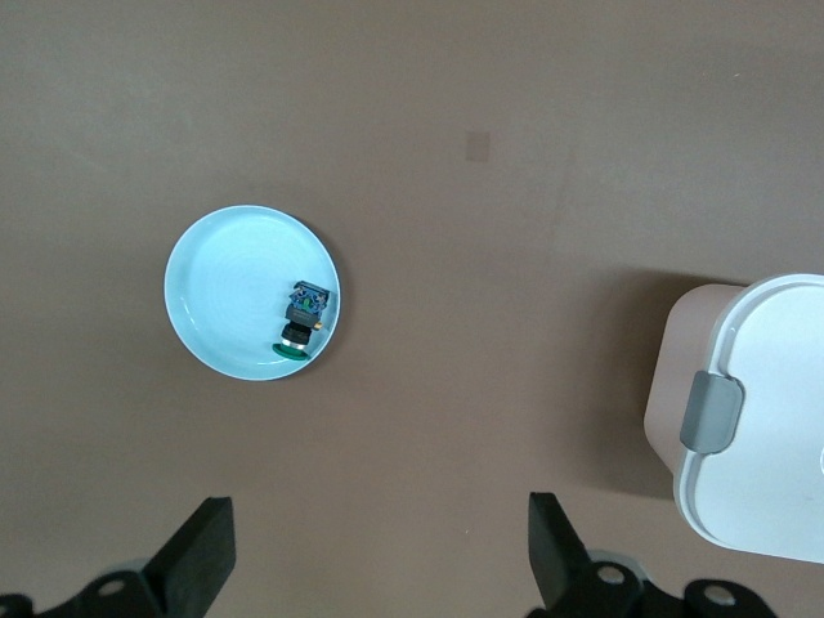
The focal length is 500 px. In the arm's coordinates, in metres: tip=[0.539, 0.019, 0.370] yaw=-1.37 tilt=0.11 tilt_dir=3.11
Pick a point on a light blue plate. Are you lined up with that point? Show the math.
Light blue plate: pixel (236, 267)
Going straight down, the gripper lands at: (415, 303)
Error right in the image ≈ -0.187 m
Error up in the image ≈ 0.043 m
Image right, in the arm's axes = (cos(yaw), sin(yaw)) = (cos(-1.37), sin(-1.37)) = (0.199, -0.980)
Image up, in the arm's axes = (-sin(yaw), cos(yaw)) = (0.980, 0.199)
Move = error right × image right + error up × image up = -0.187 × (0.199, -0.980) + 0.043 × (0.980, 0.199) = (0.005, 0.192) m
Target = tip + move = (0.539, 0.019) + (0.005, 0.192) = (0.544, 0.211) m
Length of the move = √(0.005² + 0.192²) = 0.192 m
Lined up (within 0.02 m)? 0.192 ≥ 0.02, so no
